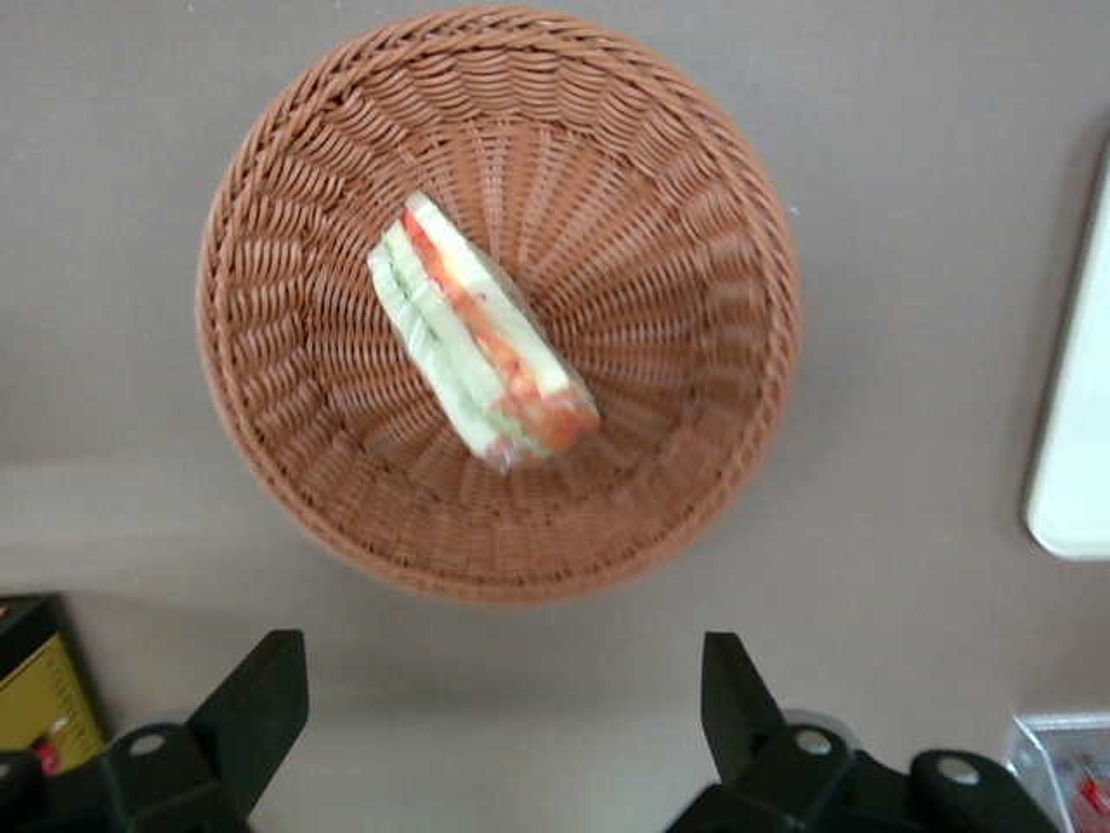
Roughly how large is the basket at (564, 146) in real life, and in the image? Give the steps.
True span ≈ 28.6 cm
Opposite edges: (284, 91), (712, 520)
Span in the image = √((712 - 284)² + (520 - 91)²) = 606 px
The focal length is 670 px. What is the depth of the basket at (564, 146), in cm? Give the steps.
Distance = focal length · true span / span in the image = 670 · 28.6 / 606 = 31.6 cm
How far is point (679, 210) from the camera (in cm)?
34.6
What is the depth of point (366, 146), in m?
0.330
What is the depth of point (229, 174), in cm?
29.9
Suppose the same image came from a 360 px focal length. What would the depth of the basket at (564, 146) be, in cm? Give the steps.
Distance = focal length · true span / span in the image = 360 · 28.6 / 606 = 17.0 cm
